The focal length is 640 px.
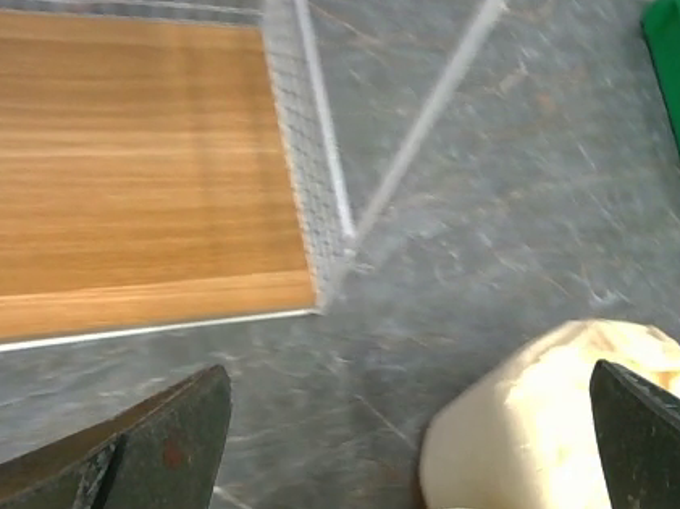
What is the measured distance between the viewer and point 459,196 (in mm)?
414

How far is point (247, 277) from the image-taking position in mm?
338

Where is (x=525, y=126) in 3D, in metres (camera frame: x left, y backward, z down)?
(-0.136, -0.458, -0.094)

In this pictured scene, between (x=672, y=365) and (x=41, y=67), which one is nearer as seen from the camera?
(x=672, y=365)

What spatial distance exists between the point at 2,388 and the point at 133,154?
0.134m

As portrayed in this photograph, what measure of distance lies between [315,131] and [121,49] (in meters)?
0.141

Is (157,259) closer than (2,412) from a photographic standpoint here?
No

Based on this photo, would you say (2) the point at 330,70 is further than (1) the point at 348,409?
Yes

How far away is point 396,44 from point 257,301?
231 millimetres

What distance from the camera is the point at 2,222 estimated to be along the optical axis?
322 mm

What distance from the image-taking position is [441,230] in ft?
1.305

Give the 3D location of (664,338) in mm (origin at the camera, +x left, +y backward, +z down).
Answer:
(-137, -251, 35)

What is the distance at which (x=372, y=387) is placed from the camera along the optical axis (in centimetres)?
33.9

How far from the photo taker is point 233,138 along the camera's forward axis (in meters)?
0.376

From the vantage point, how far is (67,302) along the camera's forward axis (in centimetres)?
31.2

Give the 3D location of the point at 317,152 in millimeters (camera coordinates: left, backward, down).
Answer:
(10, -326, -51)

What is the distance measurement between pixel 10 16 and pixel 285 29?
14.8 centimetres

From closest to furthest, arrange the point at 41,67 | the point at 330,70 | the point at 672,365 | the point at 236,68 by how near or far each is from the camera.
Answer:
the point at 672,365
the point at 41,67
the point at 236,68
the point at 330,70

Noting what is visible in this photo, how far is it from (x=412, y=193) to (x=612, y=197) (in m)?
0.159

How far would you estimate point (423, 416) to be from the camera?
13.34 inches

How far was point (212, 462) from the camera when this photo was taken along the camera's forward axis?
0.140 metres

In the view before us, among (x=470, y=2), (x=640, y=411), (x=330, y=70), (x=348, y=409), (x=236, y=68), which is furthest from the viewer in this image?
(x=470, y=2)

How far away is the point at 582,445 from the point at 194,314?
0.195 metres
